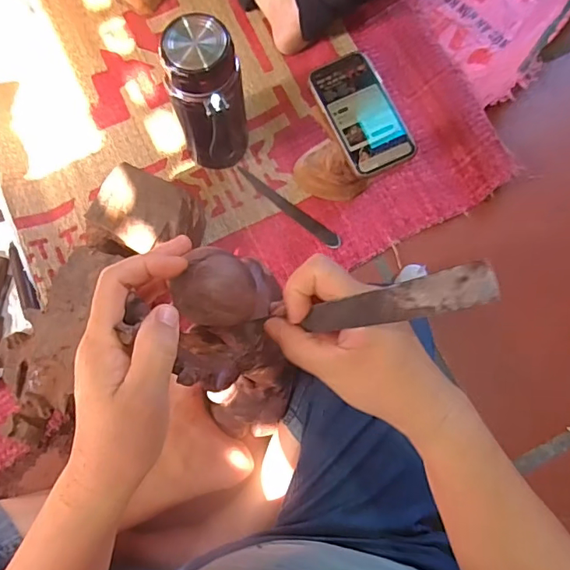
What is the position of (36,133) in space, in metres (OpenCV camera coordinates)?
(-0.389, -0.236, 0.762)

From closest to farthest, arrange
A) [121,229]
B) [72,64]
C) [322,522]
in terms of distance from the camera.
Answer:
[322,522]
[121,229]
[72,64]

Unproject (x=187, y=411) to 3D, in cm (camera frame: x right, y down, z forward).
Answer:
(-12.0, 15.5, 58.5)

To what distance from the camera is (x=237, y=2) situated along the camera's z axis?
0.835 m

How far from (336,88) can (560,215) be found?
400 mm

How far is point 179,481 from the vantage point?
543mm

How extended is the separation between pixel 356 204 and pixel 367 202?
0.65 inches

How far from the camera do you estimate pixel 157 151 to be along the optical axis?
2.524 feet

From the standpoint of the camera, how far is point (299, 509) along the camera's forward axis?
1.659ft

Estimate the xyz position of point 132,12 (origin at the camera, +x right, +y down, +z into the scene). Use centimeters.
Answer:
(-25.5, -45.4, 83.1)

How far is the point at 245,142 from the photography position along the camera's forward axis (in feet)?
2.501

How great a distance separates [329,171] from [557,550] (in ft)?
1.710

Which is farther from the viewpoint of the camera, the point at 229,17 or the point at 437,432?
the point at 229,17

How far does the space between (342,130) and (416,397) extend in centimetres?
37.8

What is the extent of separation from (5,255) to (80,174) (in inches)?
6.56

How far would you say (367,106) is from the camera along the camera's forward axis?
583 mm

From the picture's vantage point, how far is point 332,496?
0.497m

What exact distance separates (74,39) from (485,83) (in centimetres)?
66.2

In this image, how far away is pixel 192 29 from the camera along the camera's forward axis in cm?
56.5

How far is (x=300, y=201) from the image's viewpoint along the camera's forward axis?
29.45 inches

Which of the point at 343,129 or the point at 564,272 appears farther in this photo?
the point at 564,272

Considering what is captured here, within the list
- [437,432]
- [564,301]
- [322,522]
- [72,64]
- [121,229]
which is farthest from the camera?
[72,64]

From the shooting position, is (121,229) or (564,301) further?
(564,301)
